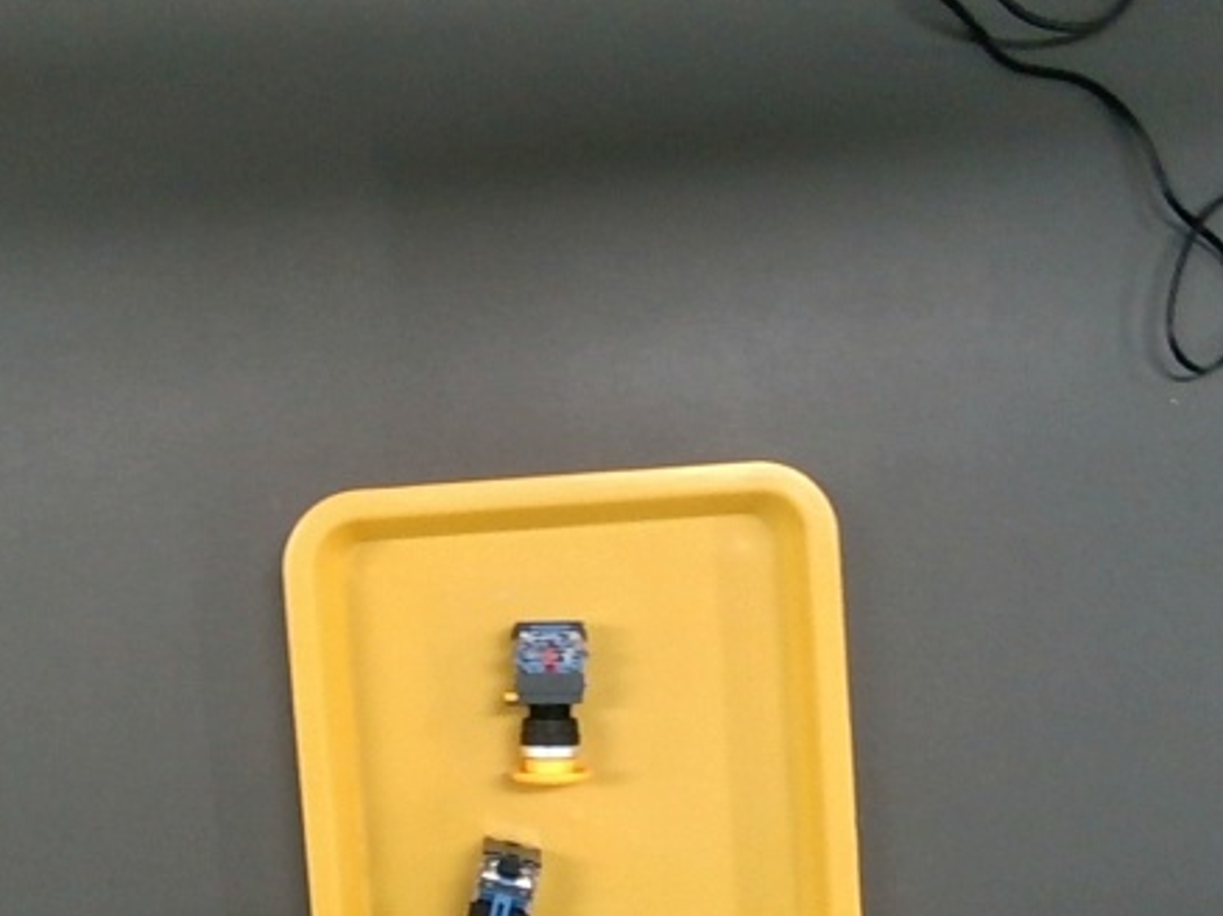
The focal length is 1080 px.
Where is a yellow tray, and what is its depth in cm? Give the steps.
Location: (705, 844)
Opposite edges: (308, 836), (851, 798)
Size in the image = √((851 − 308)² + (836 − 798)²) = 544 px
True size ≈ 26.6 cm
Depth = focal length × true size / size in the image = 1080 × 26.6 / 544 = 52.8 cm
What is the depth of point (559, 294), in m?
0.546
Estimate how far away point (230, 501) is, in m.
0.553
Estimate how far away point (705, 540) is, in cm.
54.6
